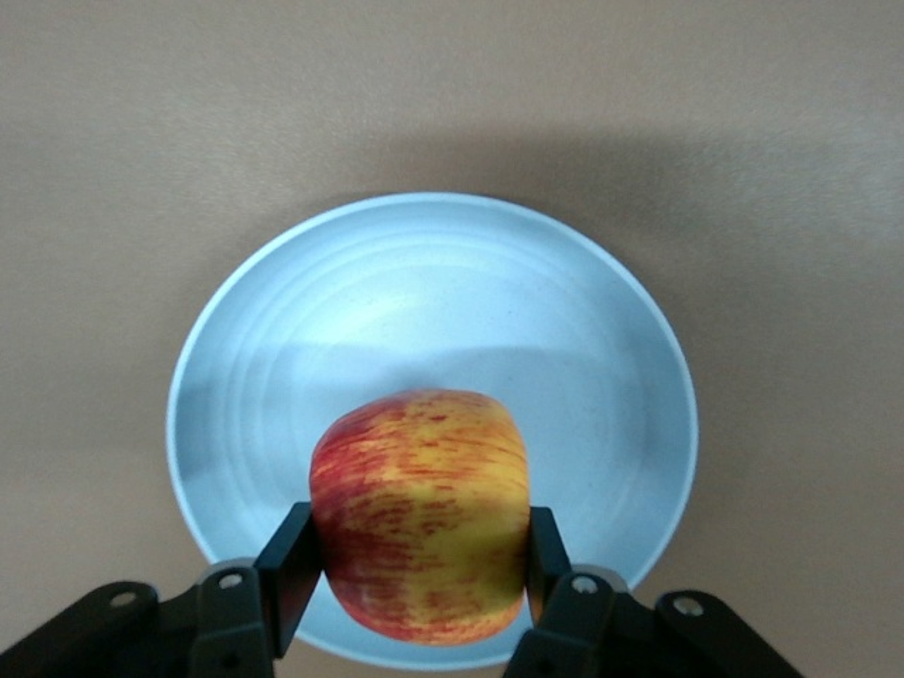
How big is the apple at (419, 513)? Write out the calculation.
Real span ≈ 6.0 cm
Edge pixels: (419, 390), (419, 643)
Span in pixels = 643 - 390 = 253 px
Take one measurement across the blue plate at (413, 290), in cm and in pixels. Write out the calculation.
Real span ≈ 18.9 cm
Edge pixels: (177, 367), (693, 400)
Span in pixels = √((693 - 177)² + (400 - 367)²) = 517 px
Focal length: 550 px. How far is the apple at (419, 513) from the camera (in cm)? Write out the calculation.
Depth = focal length · real span / span in pixels = 550 · 6.0 / 253 = 13.0 cm
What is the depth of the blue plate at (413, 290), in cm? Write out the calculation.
Depth = focal length · real span / span in pixels = 550 · 18.9 / 517 = 20.1 cm
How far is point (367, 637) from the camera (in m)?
0.230
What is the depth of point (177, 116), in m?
0.192
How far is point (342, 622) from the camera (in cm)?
23.2
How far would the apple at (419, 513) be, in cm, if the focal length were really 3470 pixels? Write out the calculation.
Depth = focal length · real span / span in pixels = 3470 · 6.0 / 253 = 82.3 cm
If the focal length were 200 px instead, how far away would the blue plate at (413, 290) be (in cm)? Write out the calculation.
Depth = focal length · real span / span in pixels = 200 · 18.9 / 517 = 7.3 cm
